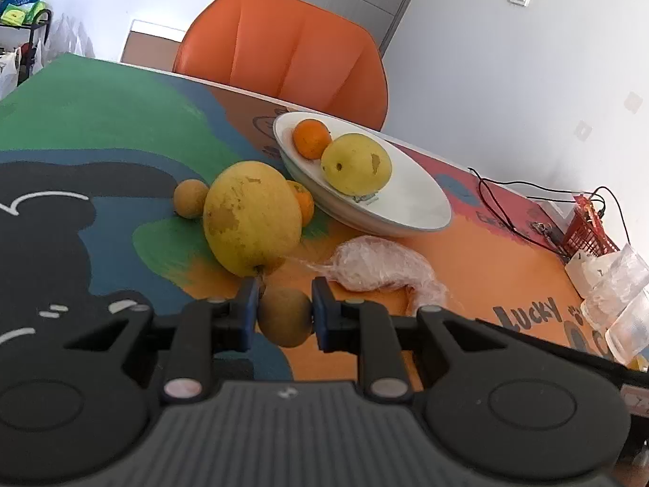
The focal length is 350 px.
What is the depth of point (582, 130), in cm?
74.5
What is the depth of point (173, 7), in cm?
155.1
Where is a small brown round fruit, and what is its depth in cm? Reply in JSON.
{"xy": [286, 324], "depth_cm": 12.7}
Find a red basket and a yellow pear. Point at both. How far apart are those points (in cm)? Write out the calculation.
Red basket: pixel (587, 237), depth ≈ 52.1 cm
Yellow pear: pixel (356, 164), depth ≈ 30.7 cm
Offset in the image plane ≈ 56.7 cm
Depth offset = 52.1 - 30.7 = 21.4 cm
Straight-line distance = sqrt(offset in the image plane^2 + depth offset^2) = sqrt(56.7^2 + 21.4^2) = 60.6 cm
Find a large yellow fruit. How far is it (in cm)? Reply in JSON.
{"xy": [251, 218], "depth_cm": 18.9}
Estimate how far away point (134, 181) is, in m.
0.250
